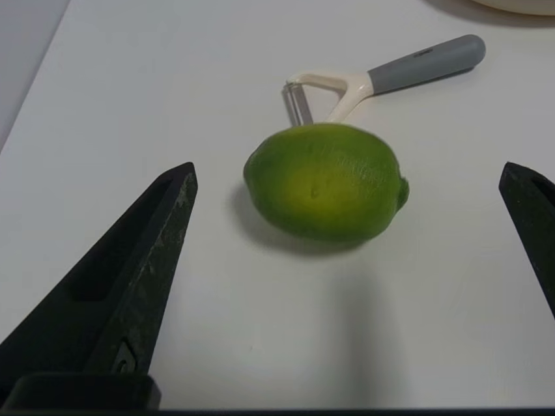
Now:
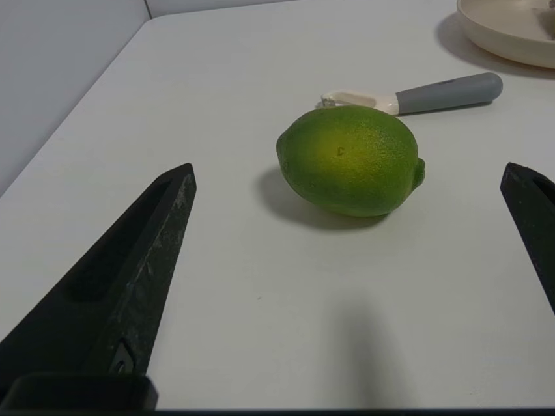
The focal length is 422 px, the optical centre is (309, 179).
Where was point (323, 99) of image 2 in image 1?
[288, 83]
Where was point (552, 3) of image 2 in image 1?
out of view
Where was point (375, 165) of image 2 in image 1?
[354, 202]
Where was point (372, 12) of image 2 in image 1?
out of view
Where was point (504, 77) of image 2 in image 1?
[486, 34]
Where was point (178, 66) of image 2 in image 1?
[122, 49]
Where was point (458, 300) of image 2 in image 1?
[454, 327]
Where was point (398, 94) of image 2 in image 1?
[371, 72]
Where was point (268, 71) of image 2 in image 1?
[224, 46]
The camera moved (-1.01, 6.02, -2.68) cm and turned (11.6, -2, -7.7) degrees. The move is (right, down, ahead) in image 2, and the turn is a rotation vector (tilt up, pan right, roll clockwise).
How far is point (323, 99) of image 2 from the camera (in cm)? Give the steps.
In image 1: (288, 83)
Lens distortion: small
Corrected for the turn = (288, 83) rotated by (-11.6, 2, 7.7) degrees = (310, 169)
Parallax in y = 169 - 99 = 70 px
Pixels from centre = 169 - 179 = -10 px
Depth = (focal length × move down - pixels from centre × move ahead) / parallax = (422 × 6.02 - (-10) × (-2.68)) / 70 = (2540.44 - 26.8) / 70 = 2513.64 / 70 = 35.9 cm
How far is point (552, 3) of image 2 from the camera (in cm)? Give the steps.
In image 1: out of view, so can't triangulate
Estimated depth ≈ 44.4 cm
